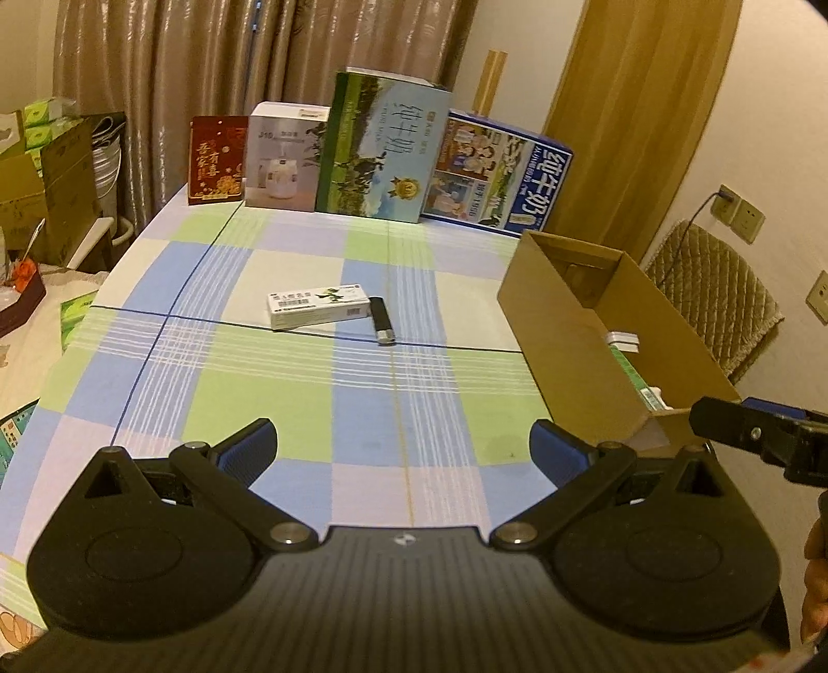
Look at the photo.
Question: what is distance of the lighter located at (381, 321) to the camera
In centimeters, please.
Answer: around 49.9 cm

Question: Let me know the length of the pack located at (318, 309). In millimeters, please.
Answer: around 128 mm

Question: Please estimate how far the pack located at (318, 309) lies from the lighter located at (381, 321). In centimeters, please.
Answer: around 8.5 cm

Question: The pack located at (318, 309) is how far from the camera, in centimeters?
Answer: around 46.1 cm

